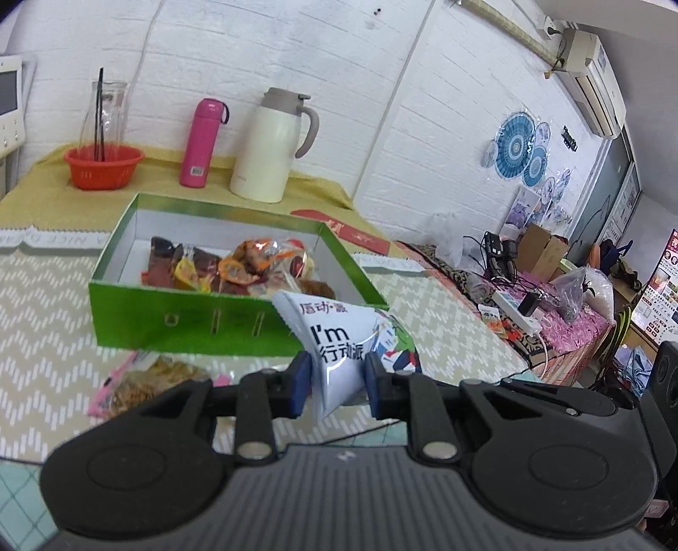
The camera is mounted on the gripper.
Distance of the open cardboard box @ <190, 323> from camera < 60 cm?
Yes.
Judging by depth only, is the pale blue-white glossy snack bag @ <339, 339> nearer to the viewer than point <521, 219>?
Yes.
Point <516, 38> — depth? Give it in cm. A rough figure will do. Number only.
79
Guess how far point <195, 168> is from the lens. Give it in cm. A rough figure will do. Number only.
59
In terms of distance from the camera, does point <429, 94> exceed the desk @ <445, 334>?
Yes.
